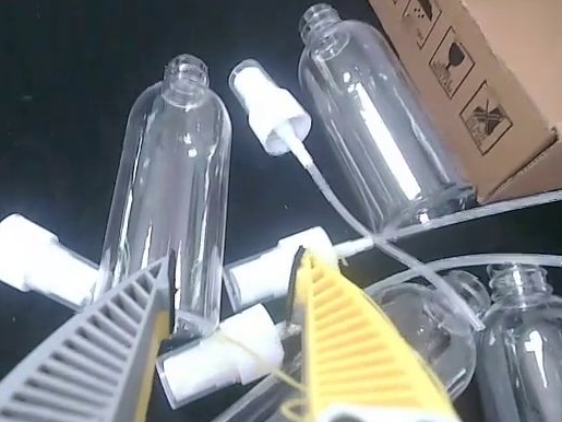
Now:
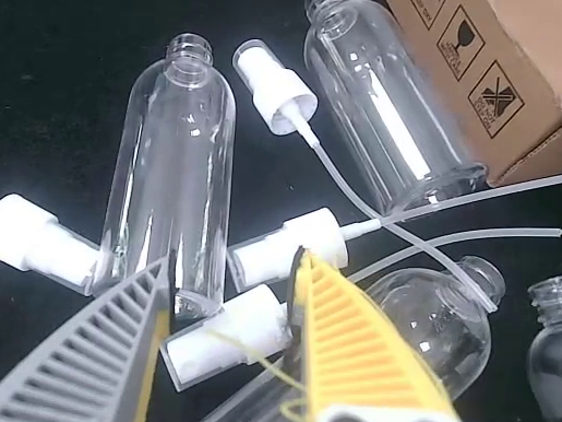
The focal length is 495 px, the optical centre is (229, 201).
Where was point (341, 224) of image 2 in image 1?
[333, 242]
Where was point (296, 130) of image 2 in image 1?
[290, 151]
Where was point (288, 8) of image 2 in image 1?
[283, 27]
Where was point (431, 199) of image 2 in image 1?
[422, 217]
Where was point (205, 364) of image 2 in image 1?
[200, 382]
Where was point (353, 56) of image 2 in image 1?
[346, 76]
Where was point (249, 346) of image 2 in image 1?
[243, 365]
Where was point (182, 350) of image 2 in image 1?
[178, 368]
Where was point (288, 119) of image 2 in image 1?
[282, 140]
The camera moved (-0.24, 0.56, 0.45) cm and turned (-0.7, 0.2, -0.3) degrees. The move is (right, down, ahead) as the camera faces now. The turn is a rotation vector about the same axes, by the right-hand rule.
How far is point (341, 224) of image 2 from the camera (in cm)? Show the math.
In image 1: (333, 242)
Lens distortion: small
Without the rotation = (333, 242) rotated by (0.7, -0.2, 0.3) degrees = (331, 236)
Shift in y = 236 − 224 = 12 px
Pixels from centre = 236 − 201 = 35 px
Depth = (focal length × move down − pixels from centre × move ahead) / shift = (495 × 0.56 − 35 × 0.45) / 12 = (277.2 − 15.75) / 12 = 261.45 / 12 = 21.8 cm
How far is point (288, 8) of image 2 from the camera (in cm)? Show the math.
In image 1: (283, 27)
Lens distortion: small
Without the rotation = (283, 27) rotated by (0.7, -0.2, 0.3) degrees = (282, 21)
Shift in y = 21 − 8 = 13 px
Pixels from centre = 21 − 201 = -180 px
Depth = (focal length × move down − pixels from centre × move ahead) / shift = (495 × 0.56 − (-180) × 0.45) / 13 = (277.2 − (-81)) / 13 = 358.2 / 13 = 27.6 cm
